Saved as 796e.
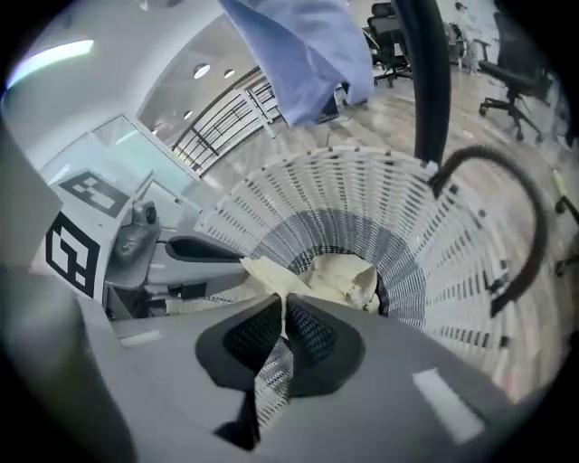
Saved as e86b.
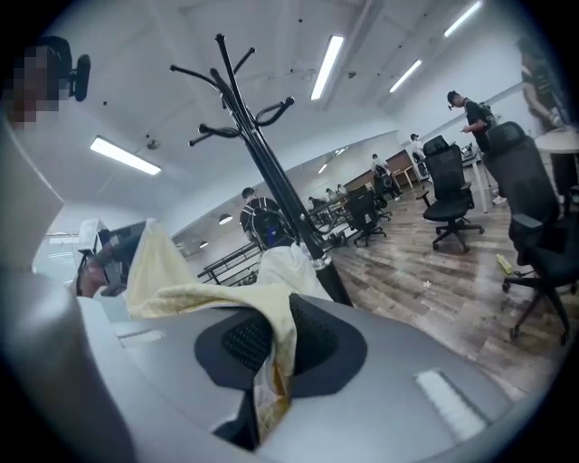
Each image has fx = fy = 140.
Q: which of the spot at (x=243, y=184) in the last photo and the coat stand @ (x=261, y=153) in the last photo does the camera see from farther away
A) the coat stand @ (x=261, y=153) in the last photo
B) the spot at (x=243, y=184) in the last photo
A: B) the spot at (x=243, y=184) in the last photo
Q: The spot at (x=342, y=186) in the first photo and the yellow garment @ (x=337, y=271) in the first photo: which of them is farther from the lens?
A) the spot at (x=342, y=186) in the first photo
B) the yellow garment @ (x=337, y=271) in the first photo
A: B) the yellow garment @ (x=337, y=271) in the first photo
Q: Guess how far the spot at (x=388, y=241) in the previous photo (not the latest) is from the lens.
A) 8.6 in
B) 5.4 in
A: A) 8.6 in
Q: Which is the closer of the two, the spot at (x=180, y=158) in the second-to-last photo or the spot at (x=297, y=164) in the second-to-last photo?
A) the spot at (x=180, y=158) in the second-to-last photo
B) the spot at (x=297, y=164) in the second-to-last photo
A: B) the spot at (x=297, y=164) in the second-to-last photo
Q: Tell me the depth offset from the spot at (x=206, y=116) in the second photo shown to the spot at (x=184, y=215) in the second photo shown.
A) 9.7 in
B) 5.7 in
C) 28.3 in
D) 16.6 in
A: C) 28.3 in
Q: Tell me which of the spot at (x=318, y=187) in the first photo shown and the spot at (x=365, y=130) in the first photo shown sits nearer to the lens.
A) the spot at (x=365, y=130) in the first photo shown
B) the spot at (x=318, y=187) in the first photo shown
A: B) the spot at (x=318, y=187) in the first photo shown
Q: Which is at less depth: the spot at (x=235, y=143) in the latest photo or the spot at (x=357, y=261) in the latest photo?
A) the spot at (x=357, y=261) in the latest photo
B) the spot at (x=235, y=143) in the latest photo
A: A) the spot at (x=357, y=261) in the latest photo
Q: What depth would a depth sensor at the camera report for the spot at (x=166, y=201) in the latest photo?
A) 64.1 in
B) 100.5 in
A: B) 100.5 in
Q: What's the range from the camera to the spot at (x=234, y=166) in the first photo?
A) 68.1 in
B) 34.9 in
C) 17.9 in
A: A) 68.1 in
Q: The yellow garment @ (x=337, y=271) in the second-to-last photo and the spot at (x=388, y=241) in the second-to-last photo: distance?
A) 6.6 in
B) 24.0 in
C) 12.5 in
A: A) 6.6 in
